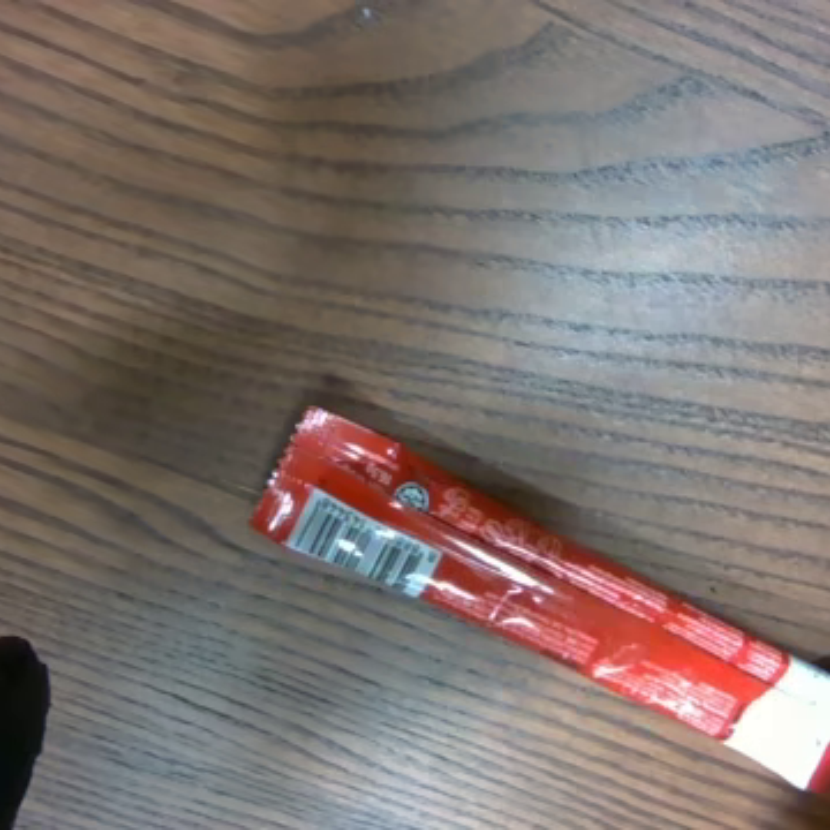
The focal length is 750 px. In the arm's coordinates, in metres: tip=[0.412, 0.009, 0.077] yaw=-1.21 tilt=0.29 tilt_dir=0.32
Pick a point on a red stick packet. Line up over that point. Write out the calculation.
Red stick packet: pixel (328, 510)
Where the gripper would land: (423, 513)
Error right in the image ≈ -0.021 m
Error up in the image ≈ 0.001 m
Image right, in the arm's axes = (cos(yaw), sin(yaw)) = (cos(-1.21), sin(-1.21)) = (0.353, -0.936)
Image up, in the arm's axes = (-sin(yaw), cos(yaw)) = (0.936, 0.353)
Move = error right × image right + error up × image up = -0.021 × (0.353, -0.936) + 0.001 × (0.936, 0.353) = (-0.006, 0.020) m
Target = tip + move = (0.412, 0.009) + (-0.006, 0.020) = (0.406, 0.029) m
Length of the move = √((-0.006)² + 0.020²) = 0.021 m
Lined up to begin with (within 0.02 m)? 0.021 ≥ 0.02, so no
